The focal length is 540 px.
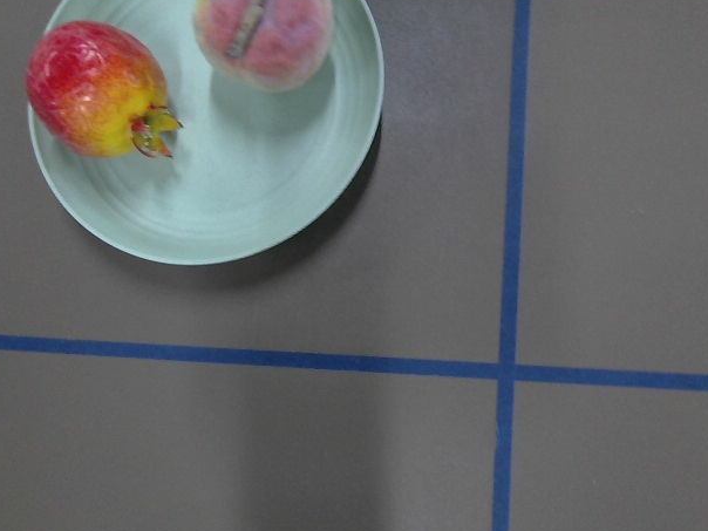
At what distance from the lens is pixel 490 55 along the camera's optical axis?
35.7 centimetres

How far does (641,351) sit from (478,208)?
133mm

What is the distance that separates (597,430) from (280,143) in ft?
0.885

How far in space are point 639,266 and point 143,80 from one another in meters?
0.322

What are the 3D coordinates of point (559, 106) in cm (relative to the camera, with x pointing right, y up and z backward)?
(13.3, 10.3, -35.1)

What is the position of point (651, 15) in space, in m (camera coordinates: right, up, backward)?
(0.193, 0.162, -0.352)

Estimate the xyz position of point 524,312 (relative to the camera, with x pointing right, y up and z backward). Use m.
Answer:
(0.107, -0.029, -0.342)

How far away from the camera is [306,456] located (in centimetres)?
34.5

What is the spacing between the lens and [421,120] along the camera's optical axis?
35.7 cm

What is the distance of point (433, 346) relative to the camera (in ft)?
1.130

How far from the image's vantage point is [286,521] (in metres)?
0.342

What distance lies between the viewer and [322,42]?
0.309m

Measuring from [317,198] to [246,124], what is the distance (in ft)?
0.248

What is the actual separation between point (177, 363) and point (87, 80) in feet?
0.593

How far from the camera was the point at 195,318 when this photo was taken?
0.357m

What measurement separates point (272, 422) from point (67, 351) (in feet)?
0.485

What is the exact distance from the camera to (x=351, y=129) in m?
0.347

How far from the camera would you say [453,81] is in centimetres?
35.7
